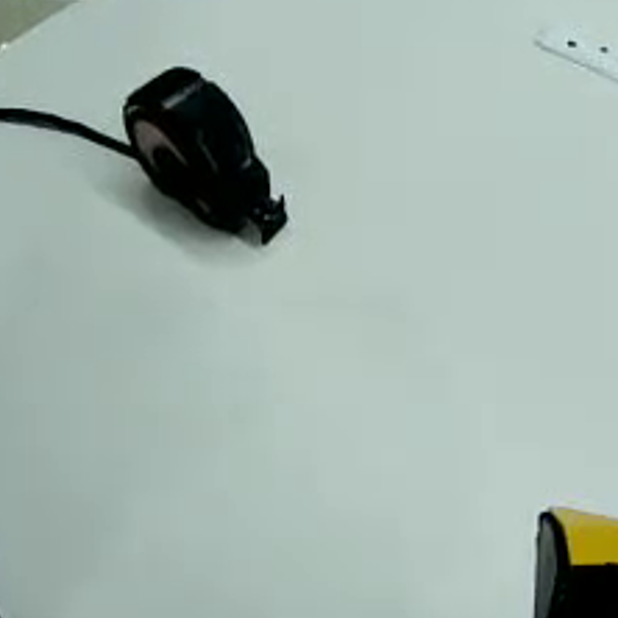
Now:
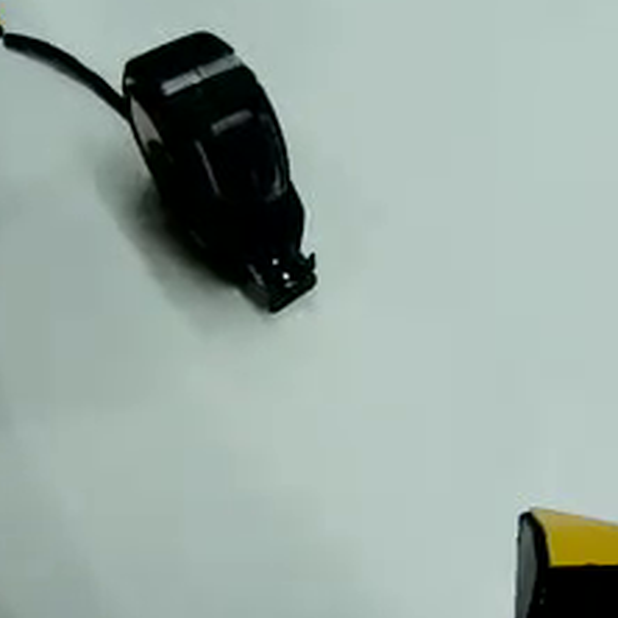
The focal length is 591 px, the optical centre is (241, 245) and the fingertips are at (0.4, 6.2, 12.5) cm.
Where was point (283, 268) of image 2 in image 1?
[263, 213]
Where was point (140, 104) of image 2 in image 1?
[147, 121]
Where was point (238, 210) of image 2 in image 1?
[226, 178]
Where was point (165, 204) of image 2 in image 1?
[166, 195]
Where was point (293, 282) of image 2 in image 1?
[272, 220]
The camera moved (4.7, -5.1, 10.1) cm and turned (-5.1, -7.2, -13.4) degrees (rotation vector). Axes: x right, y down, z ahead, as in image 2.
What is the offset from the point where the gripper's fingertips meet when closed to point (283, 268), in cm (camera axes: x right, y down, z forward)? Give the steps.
In image 1: (263, 213)
Lens distortion: small
Without the rotation = (263, 213) rotated by (5.1, 7.2, 13.4) degrees = (351, 174)
Parallax in y = 174 − 268 = -94 px
Pixels from centre = 174 − 245 = -71 px
Depth = (focal length × move down − pixels from centre × move ahead) ÷ parallax = (591 × (-5.1) − (-71) × 10.1) ÷ (-94) = (-3014.1 − (-717.1)) ÷ (-94) = -2297 ÷ (-94) = 24.4 cm
Right of the camera = (x − centre x) × depth ÷ focal length = (283 − 241) × 24.4 ÷ 591 = 1.7 cm
Down from the camera = (y − centre y) × depth ÷ focal length = (268 − 245) × 24.4 ÷ 591 = 0.9 cm
From the fingertips = (right, down, depth) − fingertips = (1.7, 0.9, 24.4) − (0.4, 6.2, 12.5) = (1.3, -5.3, 11.9) cm
Is that point where the fingertips would close? no
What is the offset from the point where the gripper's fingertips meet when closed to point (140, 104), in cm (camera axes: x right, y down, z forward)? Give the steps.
In image 1: (147, 121)
Lens distortion: small
Without the rotation = (147, 121) rotated by (5.1, 7.2, 13.4) degrees = (258, 56)
Parallax in x = 258 − 140 = 118 px
Pixels from centre = 258 − 241 = 17 px
Depth = (focal length × move right − pixels from centre × move ahead) ÷ parallax = (591 × 4.7 − 17 × 10.1) ÷ 118 = (2777.7 − 171.7) ÷ 118 = 2606 ÷ 118 = 22.1 cm
Right of the camera ≈ -3.9 cm
Down from the camera ≈ -5.4 cm
From the fingertips = (right, down, depth) − fingertips = (-3.9, -5.4, 22.1) − (0.4, 6.2, 12.5) = (-4.3, -11.6, 9.6) cm
Is that point where the fingertips would close? no
